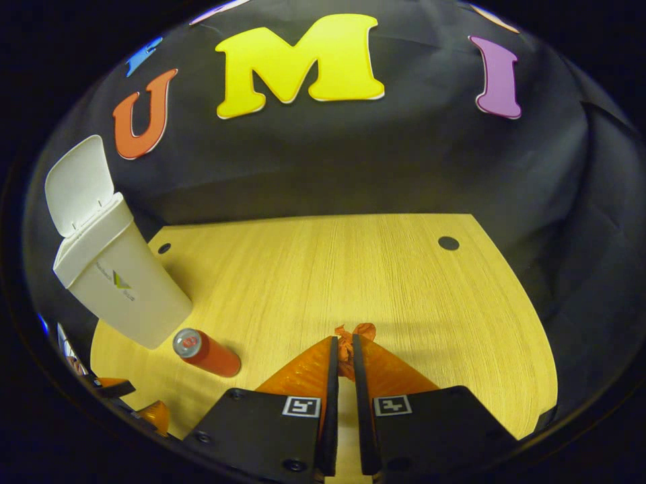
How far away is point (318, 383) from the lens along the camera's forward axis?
76 millimetres

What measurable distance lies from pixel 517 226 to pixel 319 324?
698mm

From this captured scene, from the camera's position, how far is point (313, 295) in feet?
1.325

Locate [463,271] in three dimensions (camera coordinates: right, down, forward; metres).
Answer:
(0.306, 0.072, 0.397)

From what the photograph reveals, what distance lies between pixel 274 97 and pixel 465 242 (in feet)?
1.974

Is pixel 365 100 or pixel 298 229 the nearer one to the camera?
pixel 365 100

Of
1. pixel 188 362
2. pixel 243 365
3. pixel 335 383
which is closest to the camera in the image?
pixel 335 383

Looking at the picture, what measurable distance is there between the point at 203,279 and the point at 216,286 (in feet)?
0.167

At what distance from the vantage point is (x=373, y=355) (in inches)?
4.04

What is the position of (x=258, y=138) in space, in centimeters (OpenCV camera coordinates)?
(-15.2, -26.5, 41.9)

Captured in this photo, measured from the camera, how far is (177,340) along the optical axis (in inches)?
8.76

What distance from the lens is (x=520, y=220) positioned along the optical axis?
0.473 meters

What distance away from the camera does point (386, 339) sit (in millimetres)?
308

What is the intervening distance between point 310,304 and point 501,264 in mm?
463

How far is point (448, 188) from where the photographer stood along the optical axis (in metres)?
0.483

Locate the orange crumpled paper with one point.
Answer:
(361, 329)

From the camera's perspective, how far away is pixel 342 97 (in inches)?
13.46

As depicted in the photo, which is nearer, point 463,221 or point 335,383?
point 335,383
